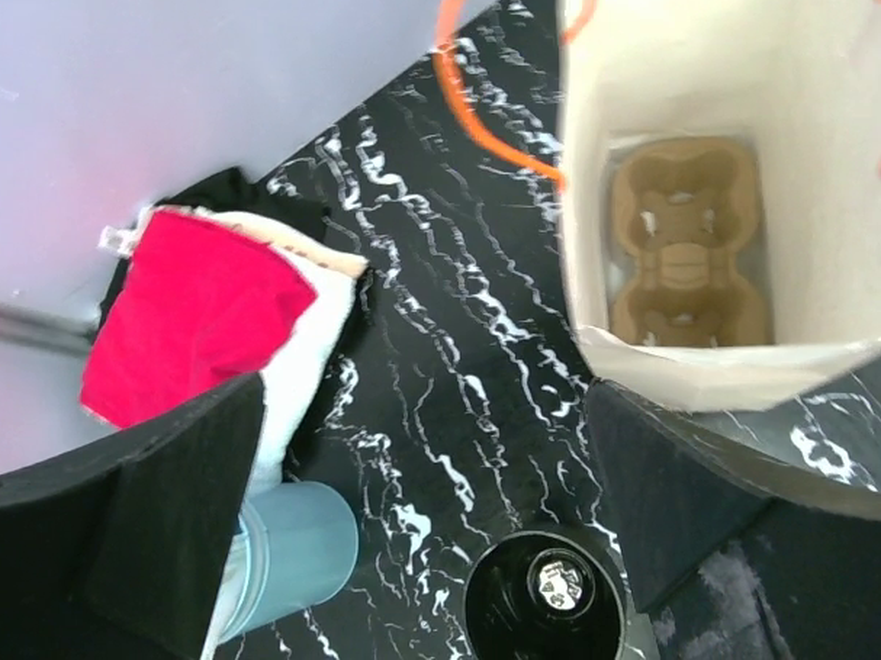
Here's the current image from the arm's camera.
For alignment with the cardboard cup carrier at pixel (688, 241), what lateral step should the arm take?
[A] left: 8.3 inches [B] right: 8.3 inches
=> [B] right: 8.3 inches
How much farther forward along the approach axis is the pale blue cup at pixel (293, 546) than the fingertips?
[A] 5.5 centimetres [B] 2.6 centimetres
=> [A] 5.5 centimetres
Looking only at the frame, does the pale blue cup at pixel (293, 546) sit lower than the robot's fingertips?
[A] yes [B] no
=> [A] yes
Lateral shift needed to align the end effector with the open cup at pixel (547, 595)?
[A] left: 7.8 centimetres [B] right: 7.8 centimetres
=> [B] right: 7.8 centimetres
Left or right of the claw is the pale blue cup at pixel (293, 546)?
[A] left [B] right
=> [A] left
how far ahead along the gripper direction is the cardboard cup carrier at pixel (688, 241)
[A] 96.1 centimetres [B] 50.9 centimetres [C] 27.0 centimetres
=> [C] 27.0 centimetres
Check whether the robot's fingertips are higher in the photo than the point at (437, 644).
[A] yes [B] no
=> [A] yes
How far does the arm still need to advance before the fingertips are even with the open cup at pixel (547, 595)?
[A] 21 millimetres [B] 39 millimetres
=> [A] 21 millimetres
